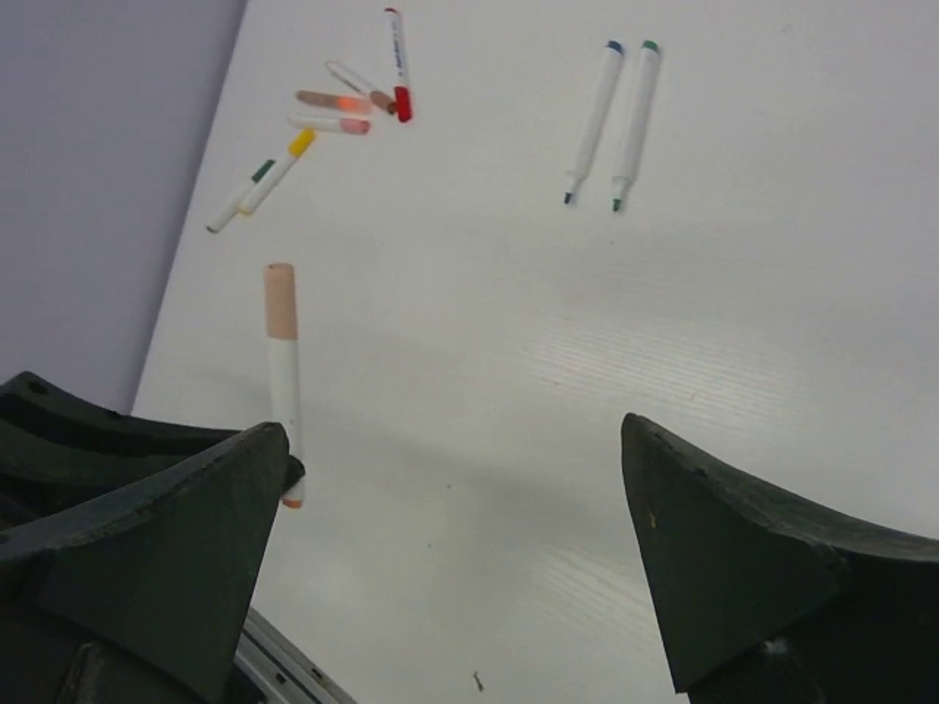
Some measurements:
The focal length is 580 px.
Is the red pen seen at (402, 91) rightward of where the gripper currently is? nope
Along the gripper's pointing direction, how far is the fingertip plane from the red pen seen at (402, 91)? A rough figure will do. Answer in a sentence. Along where the gripper points, the separation between its tips and the red pen seen at (402, 91) is 42 centimetres.
